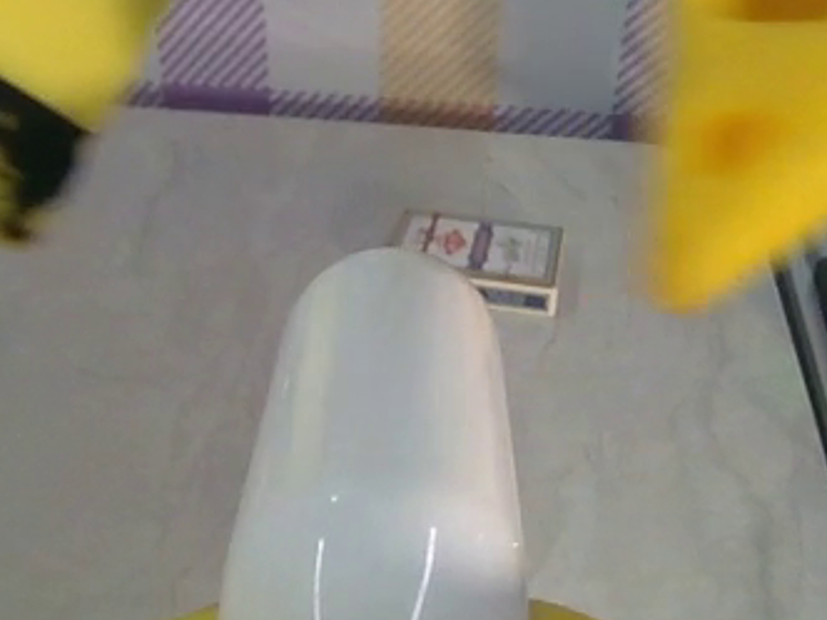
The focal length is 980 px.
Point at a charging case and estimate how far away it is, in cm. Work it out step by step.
Location: (367, 544)
Edges: (225, 568), (526, 568)
Apparent span = 526 − 225 = 301 px
Real span ≈ 2.0 cm
Distance from the camera = focal length × real span ÷ apparent span = 980 × 2.0 ÷ 301 = 6.5 cm
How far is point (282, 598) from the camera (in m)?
0.061
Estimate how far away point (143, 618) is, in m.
0.344
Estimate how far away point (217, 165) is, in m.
0.630
